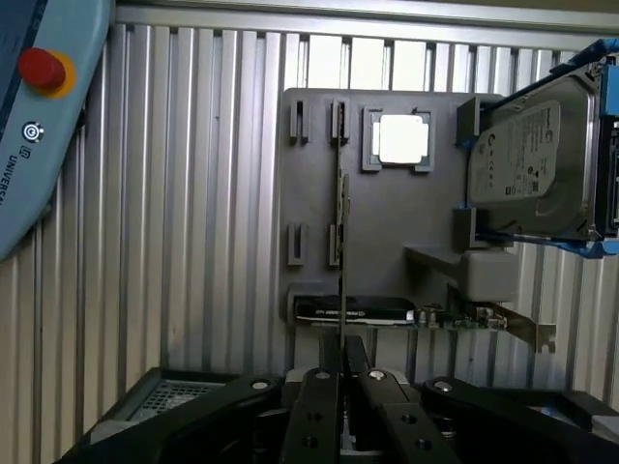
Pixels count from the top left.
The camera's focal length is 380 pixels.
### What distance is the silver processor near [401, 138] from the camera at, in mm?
Close to 338 mm.

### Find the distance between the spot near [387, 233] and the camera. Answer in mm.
The spot near [387, 233] sits about 355 mm away.

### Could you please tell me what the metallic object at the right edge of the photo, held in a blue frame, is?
A hard drive

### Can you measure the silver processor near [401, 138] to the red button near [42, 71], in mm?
It comes to 293 mm.

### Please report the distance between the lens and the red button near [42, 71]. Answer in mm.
Around 286 mm.

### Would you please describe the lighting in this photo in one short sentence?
The lighting is uneven, with bright reflections on the ribbed metal surface and dark areas near the bottom.

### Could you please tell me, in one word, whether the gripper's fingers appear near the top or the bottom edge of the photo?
Bottom

